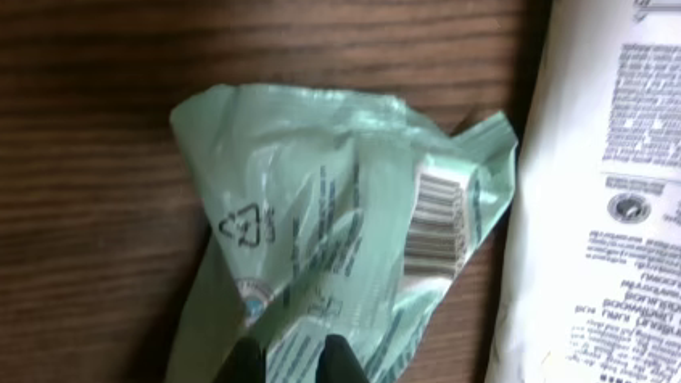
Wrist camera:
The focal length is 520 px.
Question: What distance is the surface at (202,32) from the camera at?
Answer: ~4.6 inches.

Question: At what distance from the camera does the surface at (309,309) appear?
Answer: ~4.2 inches.

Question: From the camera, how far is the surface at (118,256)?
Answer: ~5.2 inches.

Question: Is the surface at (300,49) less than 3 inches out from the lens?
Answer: Nope.

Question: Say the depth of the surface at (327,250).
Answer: ~4.3 inches.

